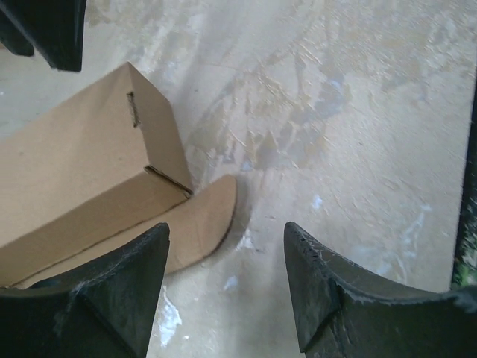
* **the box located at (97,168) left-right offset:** Left by 7.9 cm.
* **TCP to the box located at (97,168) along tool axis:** 4.2 cm.
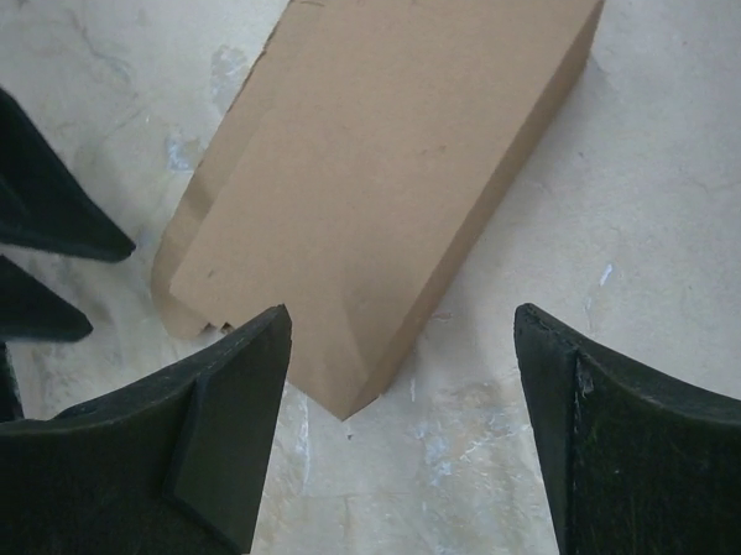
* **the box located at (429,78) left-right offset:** Right by 1.1 cm.
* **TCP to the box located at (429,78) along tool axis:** 8.2 cm.
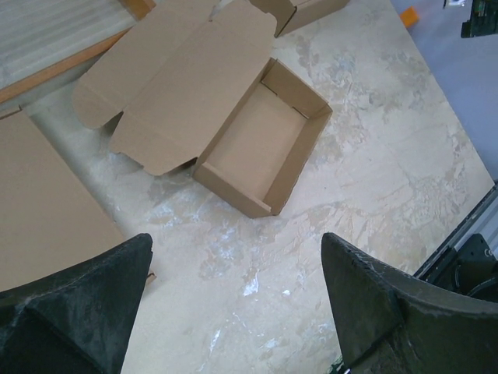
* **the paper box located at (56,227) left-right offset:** Left by 16.5 cm.
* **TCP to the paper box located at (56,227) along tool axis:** 7.3 cm.
